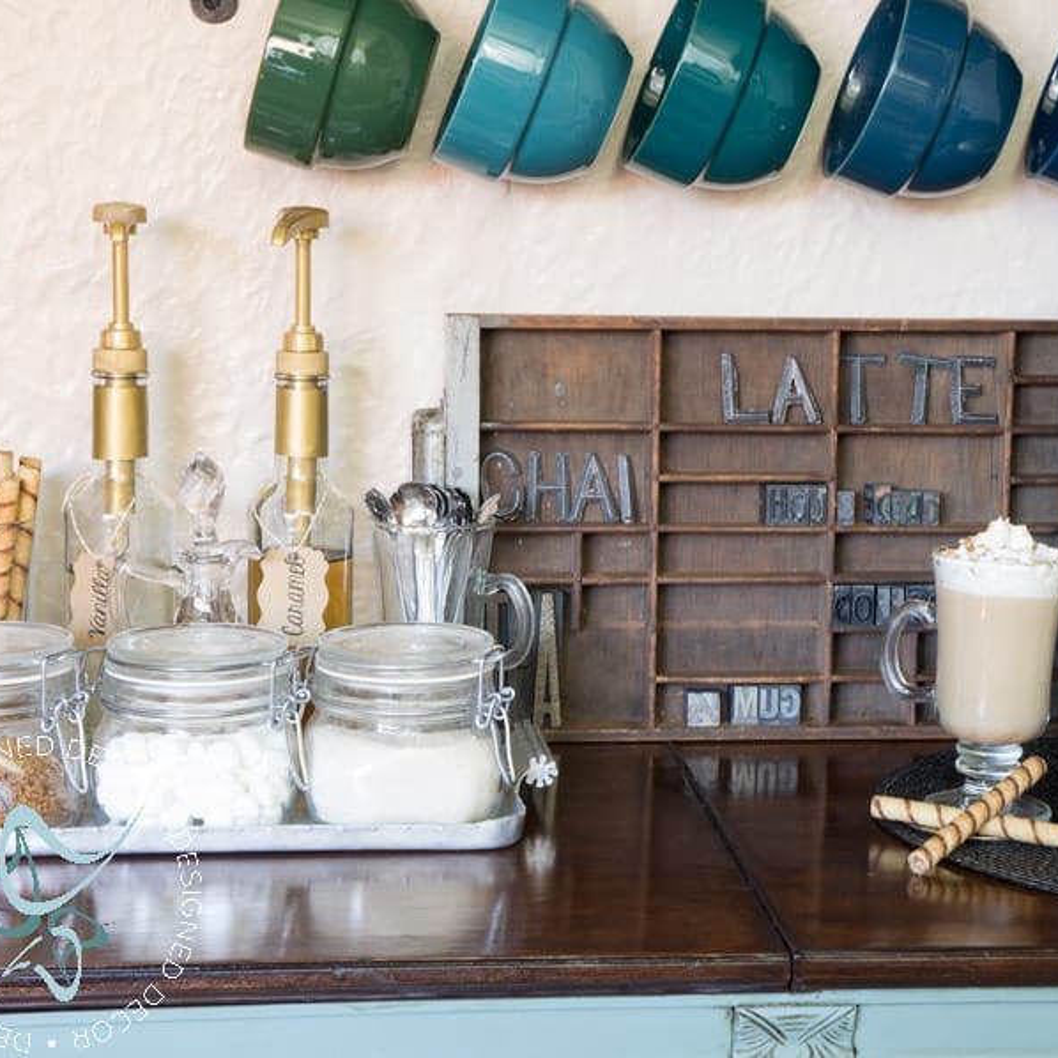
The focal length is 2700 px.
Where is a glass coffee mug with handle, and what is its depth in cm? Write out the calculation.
Pixel: (986, 653)
Opposite edges: (965, 805), (1000, 519)
Span in pixels = √((1000 - 965)² + (805 - 519)²) = 288 px
Real span ≈ 15.4 cm
Depth = focal length × real span / span in pixels = 2700 × 15.4 / 288 = 144.4 cm
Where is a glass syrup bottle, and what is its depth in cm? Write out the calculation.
Pixel: (119, 478)
Opposite edges: (115, 630), (122, 202)
Span in pixels = √((122 - 115)² + (630 - 202)²) = 428 px
Real span ≈ 24.1 cm
Depth = focal length × real span / span in pixels = 2700 × 24.1 / 428 = 152.0 cm
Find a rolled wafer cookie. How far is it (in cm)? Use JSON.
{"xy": [989, 828], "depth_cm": 140.9}
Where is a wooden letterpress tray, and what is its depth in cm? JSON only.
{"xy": [747, 503], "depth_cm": 163.3}
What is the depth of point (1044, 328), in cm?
163.2
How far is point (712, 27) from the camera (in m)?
1.511
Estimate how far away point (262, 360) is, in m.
1.584
